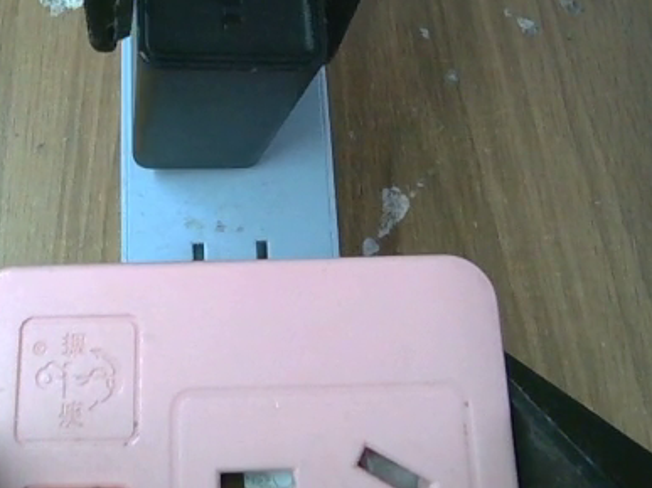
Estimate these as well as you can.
Where, left or right, would the black adapter be in a top-bottom flipped copy of the picture?
left
With only the camera's flash as light, would the white power strip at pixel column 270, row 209 receive less flash light than the black adapter?
yes
Should someone behind the camera, looking the same way, grab the black adapter with their right or left hand if they want to reach across their body?
right
If you ran a tape measure from the lens to each object, which of the black adapter or the white power strip would give the larger reading?
the white power strip
